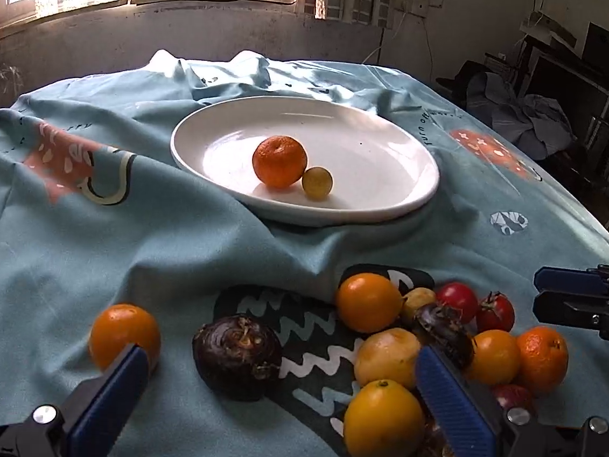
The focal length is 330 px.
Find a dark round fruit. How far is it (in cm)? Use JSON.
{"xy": [238, 357], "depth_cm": 14.7}
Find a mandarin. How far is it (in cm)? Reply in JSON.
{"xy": [279, 161], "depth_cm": 26.0}
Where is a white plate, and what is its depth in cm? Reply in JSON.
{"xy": [389, 212], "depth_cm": 21.8}
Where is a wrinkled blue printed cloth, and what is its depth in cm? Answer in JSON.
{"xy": [12, 244], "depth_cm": 18.9}
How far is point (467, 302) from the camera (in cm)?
18.6
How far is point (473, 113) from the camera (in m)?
0.976
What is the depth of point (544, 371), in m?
0.141
